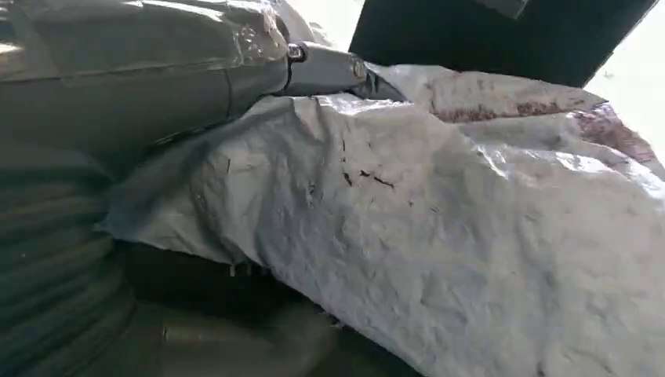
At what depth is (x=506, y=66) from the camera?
0.643 ft

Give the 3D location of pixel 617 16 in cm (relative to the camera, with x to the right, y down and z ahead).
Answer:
(14.2, -8.7, 16.8)

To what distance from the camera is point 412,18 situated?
207 millimetres

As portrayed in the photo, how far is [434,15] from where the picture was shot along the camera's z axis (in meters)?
0.200

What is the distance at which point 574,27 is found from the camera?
0.567 ft

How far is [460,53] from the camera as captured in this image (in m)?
0.204

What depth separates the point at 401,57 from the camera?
0.727ft

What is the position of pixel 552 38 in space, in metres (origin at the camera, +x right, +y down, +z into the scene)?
(0.117, -0.082, 0.180)

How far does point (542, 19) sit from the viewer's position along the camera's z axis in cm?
17.8

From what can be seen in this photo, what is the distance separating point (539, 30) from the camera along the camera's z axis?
0.180 metres

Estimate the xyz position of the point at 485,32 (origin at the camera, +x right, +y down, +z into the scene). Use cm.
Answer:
(8.6, -9.1, 19.3)

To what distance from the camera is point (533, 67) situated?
19.1cm
